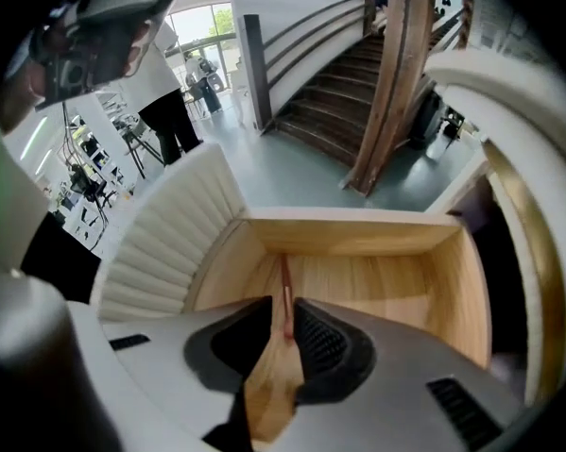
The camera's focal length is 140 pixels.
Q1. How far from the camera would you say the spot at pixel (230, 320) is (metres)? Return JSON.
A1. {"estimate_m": 0.067}

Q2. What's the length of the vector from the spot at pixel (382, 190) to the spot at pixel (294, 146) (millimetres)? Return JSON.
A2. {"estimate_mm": 922}

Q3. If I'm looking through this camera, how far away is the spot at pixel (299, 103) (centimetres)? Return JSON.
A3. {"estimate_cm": 132.3}

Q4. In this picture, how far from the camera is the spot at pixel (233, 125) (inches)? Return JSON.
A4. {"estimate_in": 70.7}

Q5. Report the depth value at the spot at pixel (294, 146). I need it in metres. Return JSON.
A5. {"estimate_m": 1.336}

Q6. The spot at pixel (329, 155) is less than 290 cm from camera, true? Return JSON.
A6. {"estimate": true}

